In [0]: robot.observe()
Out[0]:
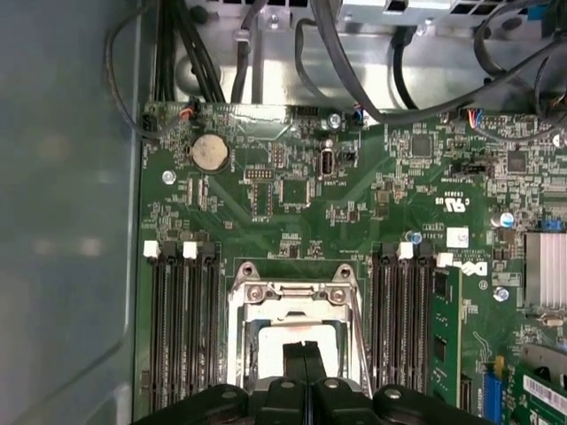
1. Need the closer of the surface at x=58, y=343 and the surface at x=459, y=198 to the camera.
The surface at x=58, y=343 is the nearer one.
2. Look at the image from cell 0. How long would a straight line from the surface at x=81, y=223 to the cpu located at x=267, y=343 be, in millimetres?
They're about 110 millimetres apart.
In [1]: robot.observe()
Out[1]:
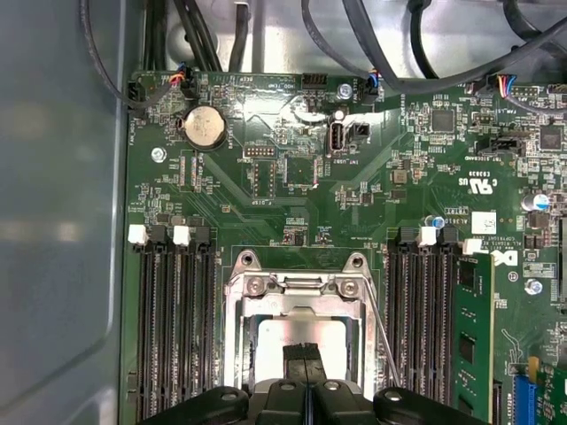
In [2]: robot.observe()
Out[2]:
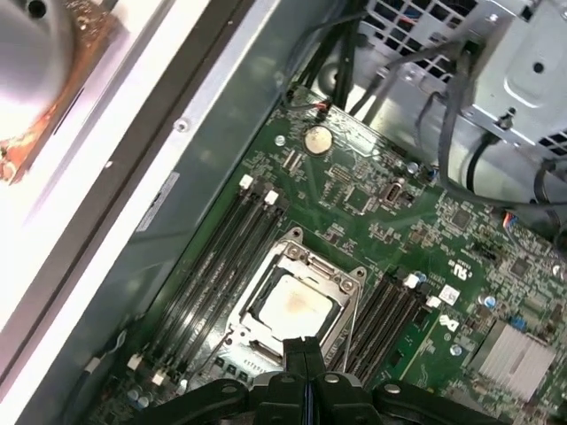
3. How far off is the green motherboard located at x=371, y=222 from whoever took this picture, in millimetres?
I'd estimate 261 millimetres.
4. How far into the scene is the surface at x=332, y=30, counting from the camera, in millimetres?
Around 275 millimetres.
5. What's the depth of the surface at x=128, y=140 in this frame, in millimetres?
It's about 108 millimetres away.
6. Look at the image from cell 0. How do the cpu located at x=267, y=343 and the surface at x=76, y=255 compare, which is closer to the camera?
The nearer one is the surface at x=76, y=255.
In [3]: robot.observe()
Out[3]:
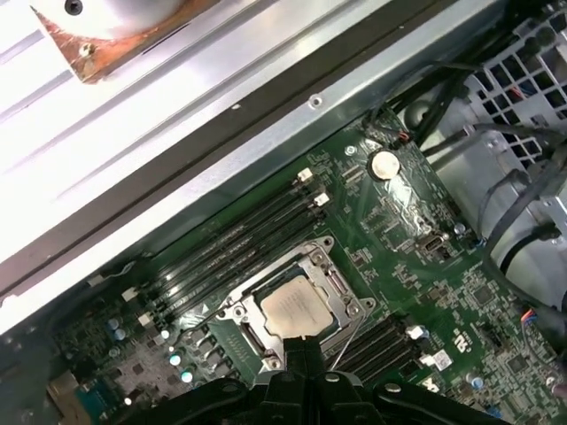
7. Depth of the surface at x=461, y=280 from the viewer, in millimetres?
Roughly 262 millimetres from the viewpoint.
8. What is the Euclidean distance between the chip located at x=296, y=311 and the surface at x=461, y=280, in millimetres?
~126 millimetres
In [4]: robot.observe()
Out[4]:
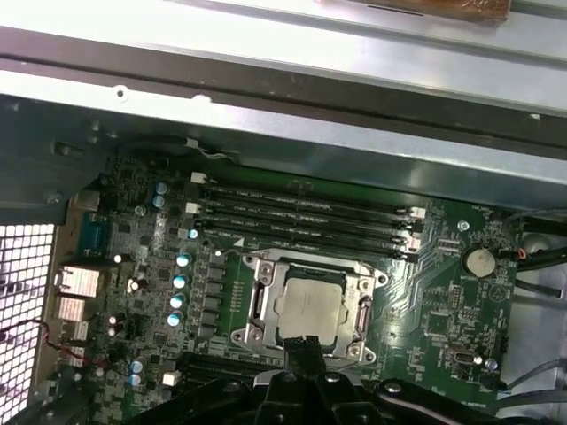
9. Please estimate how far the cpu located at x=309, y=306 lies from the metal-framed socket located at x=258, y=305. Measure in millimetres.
approx 35 millimetres
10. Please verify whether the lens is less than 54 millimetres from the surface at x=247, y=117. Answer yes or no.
No
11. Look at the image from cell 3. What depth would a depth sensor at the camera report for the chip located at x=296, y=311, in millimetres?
Depth: 251 millimetres.
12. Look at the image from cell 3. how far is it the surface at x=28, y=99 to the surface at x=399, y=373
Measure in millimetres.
Somewhere around 353 millimetres.
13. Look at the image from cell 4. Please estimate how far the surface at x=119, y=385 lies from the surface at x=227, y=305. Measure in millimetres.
About 95 millimetres.
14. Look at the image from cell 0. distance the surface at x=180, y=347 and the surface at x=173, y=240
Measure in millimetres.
60 millimetres or so.
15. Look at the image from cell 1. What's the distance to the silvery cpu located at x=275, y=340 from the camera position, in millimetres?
It's 169 millimetres away.
